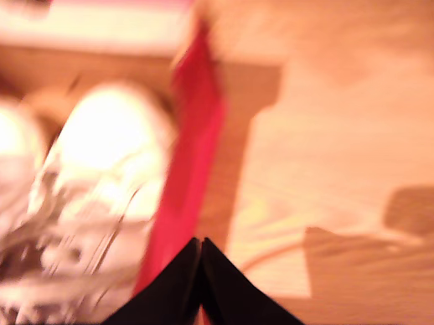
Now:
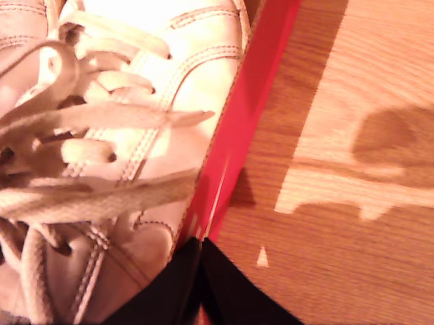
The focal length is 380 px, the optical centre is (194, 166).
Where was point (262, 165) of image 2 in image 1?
hidden
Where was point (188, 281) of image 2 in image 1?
on the gripper
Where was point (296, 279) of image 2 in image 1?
out of view
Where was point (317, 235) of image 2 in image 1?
hidden
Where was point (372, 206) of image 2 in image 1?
[268, 268]
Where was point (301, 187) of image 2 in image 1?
hidden
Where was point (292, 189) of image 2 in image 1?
hidden
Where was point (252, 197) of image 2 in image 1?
hidden
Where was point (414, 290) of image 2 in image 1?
out of view
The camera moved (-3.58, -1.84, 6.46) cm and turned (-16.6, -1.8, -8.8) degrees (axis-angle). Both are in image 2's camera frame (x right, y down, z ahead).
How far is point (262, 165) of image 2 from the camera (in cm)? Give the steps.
Match in image 1: hidden, so can't triangulate
Depth by eye ≈ 19.5 cm
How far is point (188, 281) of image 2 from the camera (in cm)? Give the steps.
Match in image 1: it moves with the camera, so can't triangulate
Depth by eye ≈ 9.8 cm
